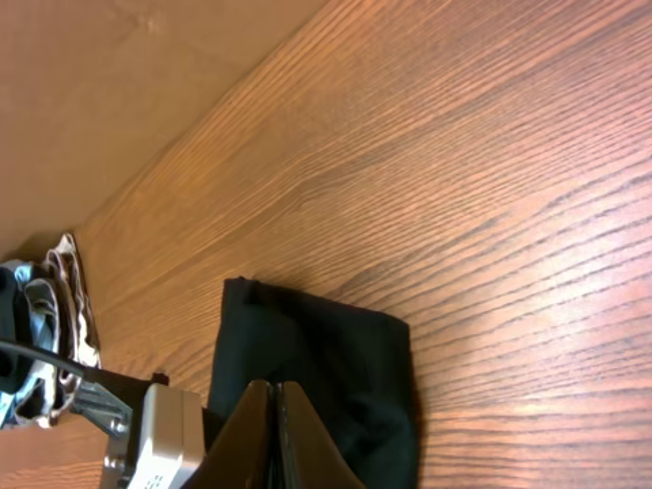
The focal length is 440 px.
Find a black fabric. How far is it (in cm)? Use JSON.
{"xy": [309, 340], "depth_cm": 38.6}
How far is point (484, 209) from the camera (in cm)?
31.6
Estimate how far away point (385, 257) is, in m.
0.367
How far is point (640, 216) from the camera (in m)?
0.257
